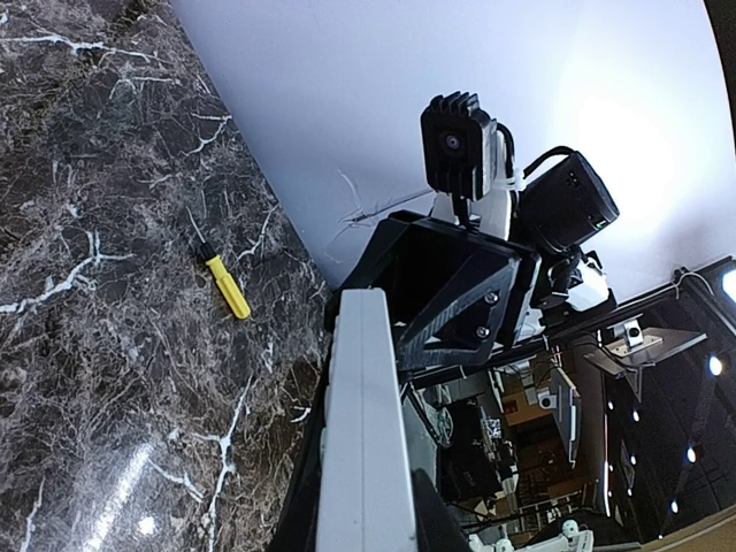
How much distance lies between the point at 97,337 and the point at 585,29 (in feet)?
2.644

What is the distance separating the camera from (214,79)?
630 mm

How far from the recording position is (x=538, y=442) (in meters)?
4.507

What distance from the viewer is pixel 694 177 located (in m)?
0.588

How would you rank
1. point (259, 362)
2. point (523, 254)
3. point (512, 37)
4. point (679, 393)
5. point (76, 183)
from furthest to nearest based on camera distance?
point (679, 393) > point (512, 37) > point (259, 362) > point (76, 183) > point (523, 254)

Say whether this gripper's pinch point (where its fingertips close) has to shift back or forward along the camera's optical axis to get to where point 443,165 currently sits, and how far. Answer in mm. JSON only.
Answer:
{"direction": "forward", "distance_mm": 108}

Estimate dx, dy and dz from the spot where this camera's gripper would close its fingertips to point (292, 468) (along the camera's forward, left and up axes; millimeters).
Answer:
(352, 84, -181)

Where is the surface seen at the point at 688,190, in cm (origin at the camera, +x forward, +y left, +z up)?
(60.3, -68.1, 18.0)

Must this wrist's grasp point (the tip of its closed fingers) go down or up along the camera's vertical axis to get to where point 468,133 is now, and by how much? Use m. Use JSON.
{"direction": "up", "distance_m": 0.124}

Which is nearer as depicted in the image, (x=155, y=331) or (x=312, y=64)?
(x=155, y=331)

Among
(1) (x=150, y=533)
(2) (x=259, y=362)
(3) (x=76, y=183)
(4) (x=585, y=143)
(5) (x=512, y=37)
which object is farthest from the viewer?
(4) (x=585, y=143)

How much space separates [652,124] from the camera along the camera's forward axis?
1.843 ft

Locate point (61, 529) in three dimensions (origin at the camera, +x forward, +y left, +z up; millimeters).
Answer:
(175, 201, -170)

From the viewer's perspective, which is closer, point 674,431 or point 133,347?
point 133,347

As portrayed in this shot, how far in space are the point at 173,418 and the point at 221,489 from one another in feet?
0.286

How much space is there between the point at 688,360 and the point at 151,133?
499.5 cm

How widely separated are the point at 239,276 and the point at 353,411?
16.71 inches

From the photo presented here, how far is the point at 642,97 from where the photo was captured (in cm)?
54.2

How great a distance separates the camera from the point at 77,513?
0.632 ft

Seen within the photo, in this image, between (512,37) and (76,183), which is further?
(512,37)

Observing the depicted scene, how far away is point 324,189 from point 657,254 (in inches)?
28.33

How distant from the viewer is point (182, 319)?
1.225 feet

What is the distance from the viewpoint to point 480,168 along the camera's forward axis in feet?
0.619

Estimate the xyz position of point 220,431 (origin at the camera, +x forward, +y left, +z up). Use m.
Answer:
(0.363, 0.140, -0.156)

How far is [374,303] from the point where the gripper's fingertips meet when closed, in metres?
0.079

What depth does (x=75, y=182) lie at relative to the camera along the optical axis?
0.945ft

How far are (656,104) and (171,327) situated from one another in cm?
84.7
